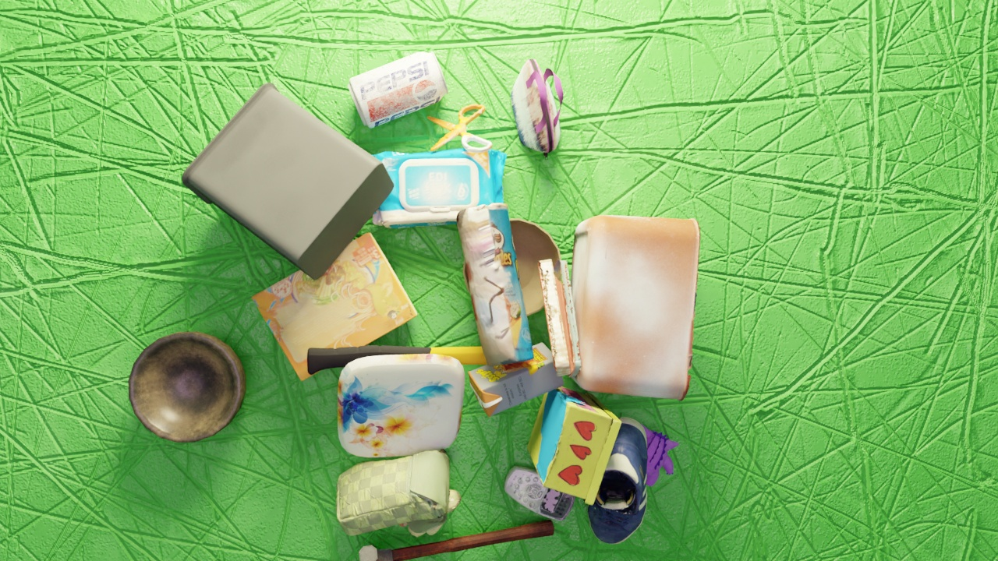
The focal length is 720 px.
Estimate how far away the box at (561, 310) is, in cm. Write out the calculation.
Edge pixels: (552, 260), (570, 376)
Physical size across the line of sight ~ 16.8 cm
Size in pixels = sqrt((570 - 552)**2 + (376 - 260)**2) = 117 px
Distance = focal length * physical size / size in pixels = 720 * 16.8 / 117 = 103.4 cm
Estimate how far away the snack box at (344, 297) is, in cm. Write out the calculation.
Edge pixels: (276, 341), (397, 274)
Physical size across the line of sight ~ 20.7 cm
Size in pixels = sqrt((397 - 276)**2 + (341 - 274)**2) = 138 px
Distance = focal length * physical size / size in pixels = 720 * 20.7 / 138 = 108.0 cm
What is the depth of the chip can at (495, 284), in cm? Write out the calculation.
Edge pixels: (479, 205), (507, 363)
Physical size across the line of sight ~ 23.0 cm
Size in pixels = sqrt((507 - 479)**2 + (363 - 205)**2) = 160 px
Distance = focal length * physical size / size in pixels = 720 * 23.0 / 160 = 103.5 cm
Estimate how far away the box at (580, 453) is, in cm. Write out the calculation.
Edge pixels: (586, 393), (553, 489)
Physical size across the line of sight ~ 14.7 cm
Size in pixels = sqrt((586 - 553)**2 + (489 - 393)**2) = 102 px
Distance = focal length * physical size / size in pixels = 720 * 14.7 / 102 = 103.8 cm
